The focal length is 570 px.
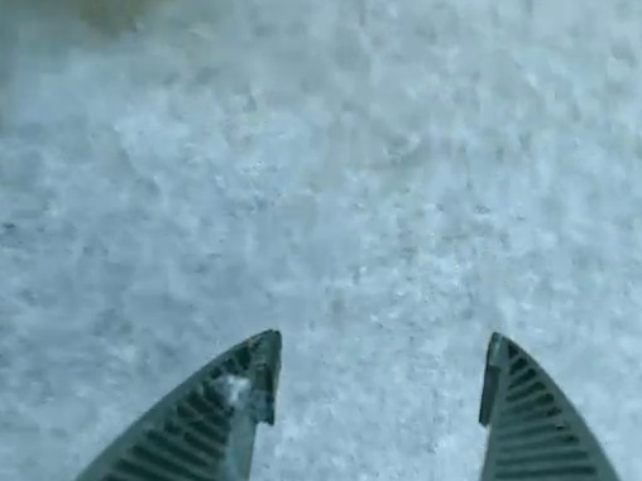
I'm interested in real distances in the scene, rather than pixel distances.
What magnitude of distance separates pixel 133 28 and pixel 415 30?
9.2cm

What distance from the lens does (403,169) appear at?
0.186m

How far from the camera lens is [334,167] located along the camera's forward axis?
0.185 metres

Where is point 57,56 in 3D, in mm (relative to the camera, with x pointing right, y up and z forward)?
(-83, 58, 183)

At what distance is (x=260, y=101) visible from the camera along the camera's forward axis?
0.608 feet

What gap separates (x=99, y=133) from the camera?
0.592ft

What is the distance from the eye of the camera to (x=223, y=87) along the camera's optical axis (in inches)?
7.28

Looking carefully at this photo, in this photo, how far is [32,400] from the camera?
6.72 inches

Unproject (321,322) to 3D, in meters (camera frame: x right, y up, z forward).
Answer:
(0.000, -0.026, 0.179)

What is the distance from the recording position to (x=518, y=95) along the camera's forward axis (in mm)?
192

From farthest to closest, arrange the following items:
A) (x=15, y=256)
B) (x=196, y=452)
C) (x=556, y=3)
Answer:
(x=556, y=3)
(x=15, y=256)
(x=196, y=452)

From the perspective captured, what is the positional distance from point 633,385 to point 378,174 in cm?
10.8

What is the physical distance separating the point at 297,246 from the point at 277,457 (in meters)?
0.065

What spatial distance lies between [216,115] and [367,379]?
0.097 metres

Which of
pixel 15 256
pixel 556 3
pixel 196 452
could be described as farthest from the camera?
pixel 556 3

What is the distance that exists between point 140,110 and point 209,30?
0.034 meters

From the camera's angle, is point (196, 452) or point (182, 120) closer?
point (196, 452)

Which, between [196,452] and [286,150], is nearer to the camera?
[196,452]

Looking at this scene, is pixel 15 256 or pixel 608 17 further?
pixel 608 17

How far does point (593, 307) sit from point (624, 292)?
0.012m

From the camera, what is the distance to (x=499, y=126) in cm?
19.0

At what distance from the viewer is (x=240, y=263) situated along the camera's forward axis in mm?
179

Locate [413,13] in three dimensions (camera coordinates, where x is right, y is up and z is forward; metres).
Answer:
(0.031, 0.077, 0.192)
